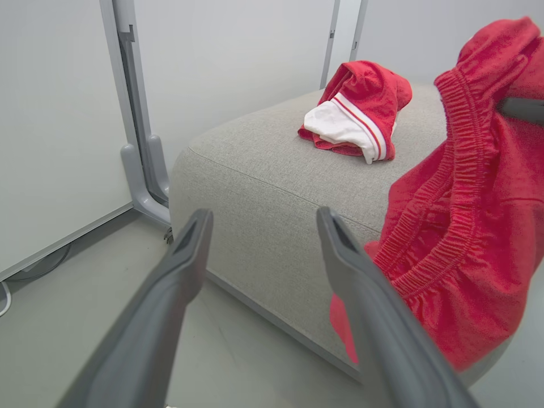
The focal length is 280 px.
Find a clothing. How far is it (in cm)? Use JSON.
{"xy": [349, 125], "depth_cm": 40.9}
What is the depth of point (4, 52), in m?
0.429
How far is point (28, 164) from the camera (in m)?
0.517
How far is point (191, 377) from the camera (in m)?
0.481
